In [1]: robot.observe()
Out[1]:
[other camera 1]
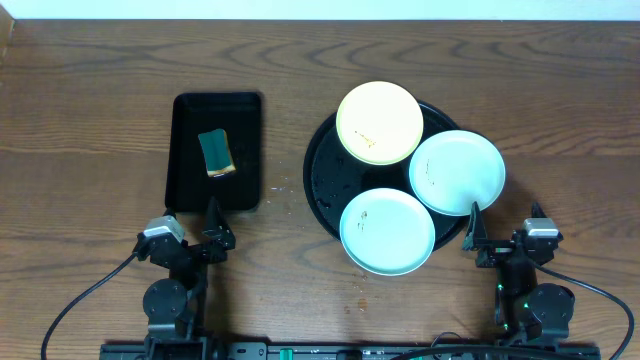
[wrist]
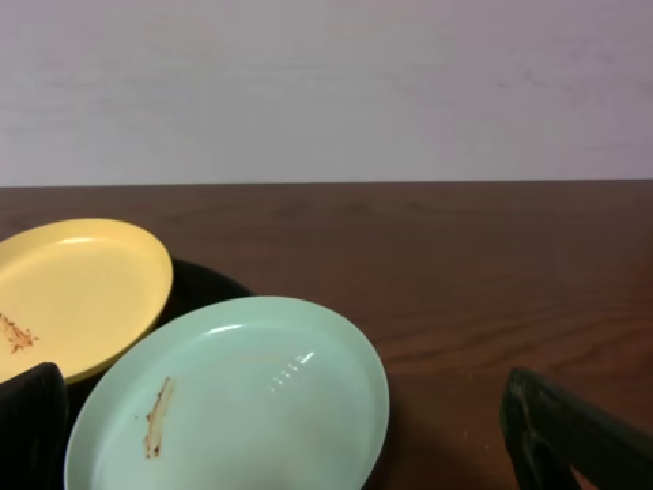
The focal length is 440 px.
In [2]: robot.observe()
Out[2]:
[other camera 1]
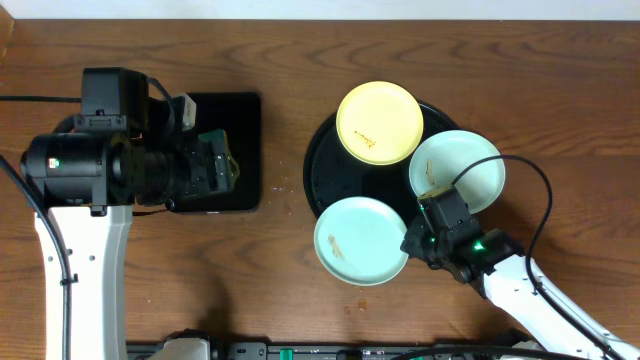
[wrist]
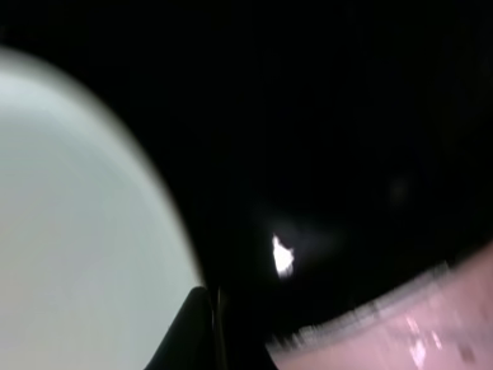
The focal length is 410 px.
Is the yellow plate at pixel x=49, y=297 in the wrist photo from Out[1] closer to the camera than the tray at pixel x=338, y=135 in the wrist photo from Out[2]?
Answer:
No.
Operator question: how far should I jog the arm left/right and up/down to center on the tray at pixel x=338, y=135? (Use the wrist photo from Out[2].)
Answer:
3.7 cm right, 3.2 cm up.
